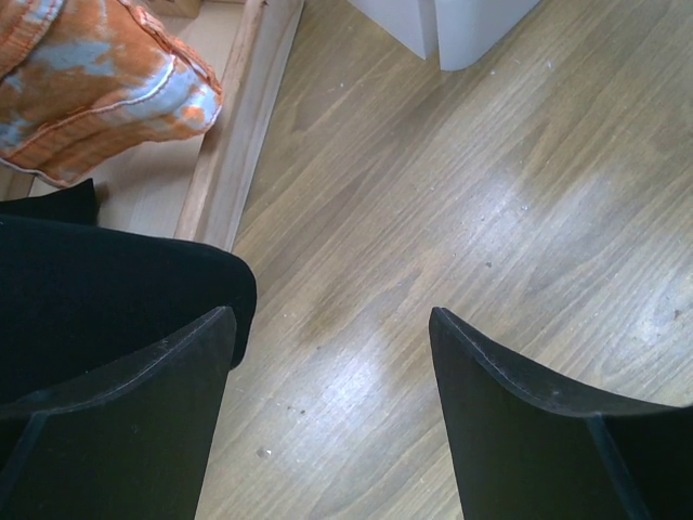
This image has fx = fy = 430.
Within 4 centimeters, is the end effector aimed at the black garment located at [90, 295]? Reply YES or NO.
Answer:
NO.
If we only count the gripper's forward direction, how far is the black garment located at [90, 295] from the fingertips (cm)?
Answer:
~0.9 centimeters.
